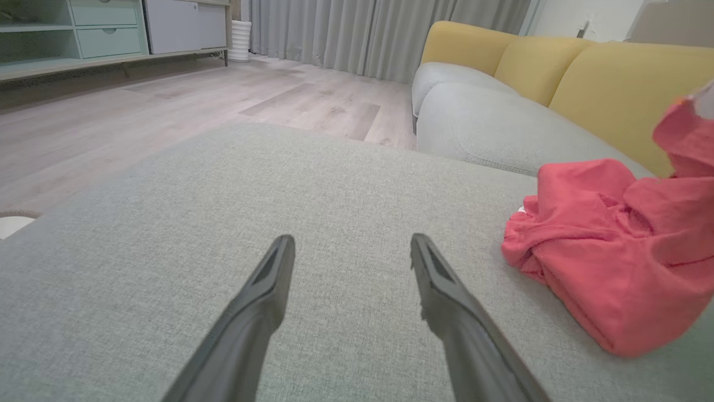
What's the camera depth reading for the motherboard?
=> not in view
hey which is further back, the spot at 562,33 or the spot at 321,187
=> the spot at 562,33
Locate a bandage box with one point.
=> not in view
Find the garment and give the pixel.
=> 624,262
